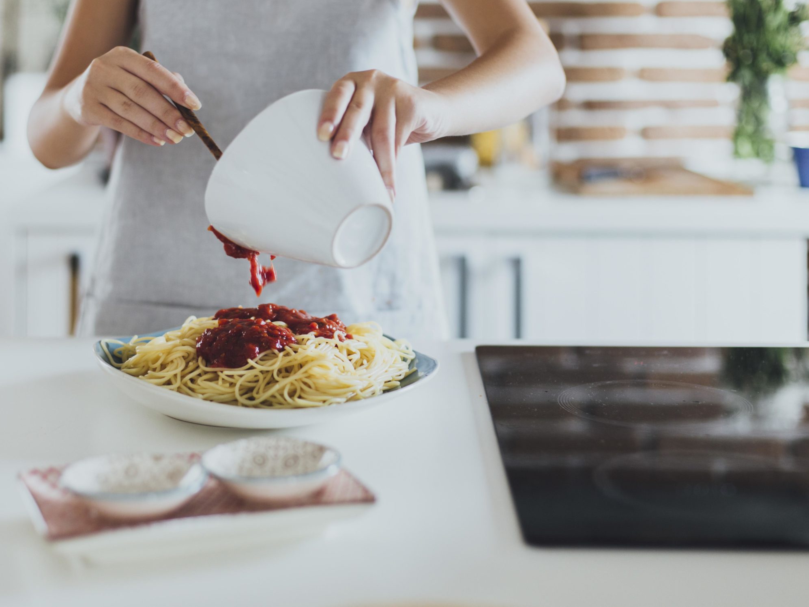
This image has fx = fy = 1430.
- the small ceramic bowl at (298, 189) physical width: 14.0cm
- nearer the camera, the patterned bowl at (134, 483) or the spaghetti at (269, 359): The patterned bowl
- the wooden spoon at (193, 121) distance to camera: 120.9cm
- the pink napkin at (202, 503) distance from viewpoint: 94.1cm
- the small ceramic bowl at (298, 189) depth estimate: 107.6cm
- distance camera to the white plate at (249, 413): 110.4cm
